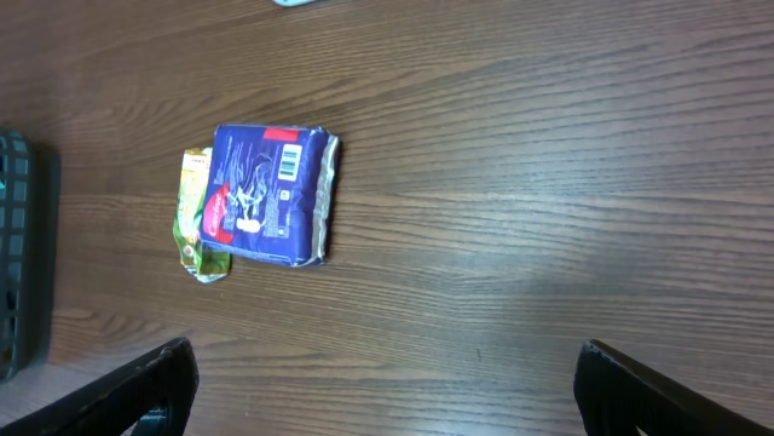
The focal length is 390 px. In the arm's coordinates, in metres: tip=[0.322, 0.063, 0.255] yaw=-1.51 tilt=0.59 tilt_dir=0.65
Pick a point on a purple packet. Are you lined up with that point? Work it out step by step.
Purple packet: at (275, 162)
Spot straight below the gripper: (491, 271)
Offset right in the image ≈ -0.189 m
Offset up in the image ≈ 0.098 m
Image right, in the arm's axes = (cos(yaw), sin(yaw)) = (cos(-1.51), sin(-1.51)) = (0.061, -0.998)
Image up, in the arm's axes = (-sin(yaw), cos(yaw)) = (0.998, 0.061)
Move = offset right × image right + offset up × image up = -0.189 × (0.061, -0.998) + 0.098 × (0.998, 0.061) = (0.086, 0.195) m
New position = tip + move = (0.322, 0.063) + (0.086, 0.195) = (0.408, 0.258) m
Distance to move = √(0.086² + 0.195²) = 0.213 m
Lined up (within 0.02 m)? 0.213 ≥ 0.02, so no
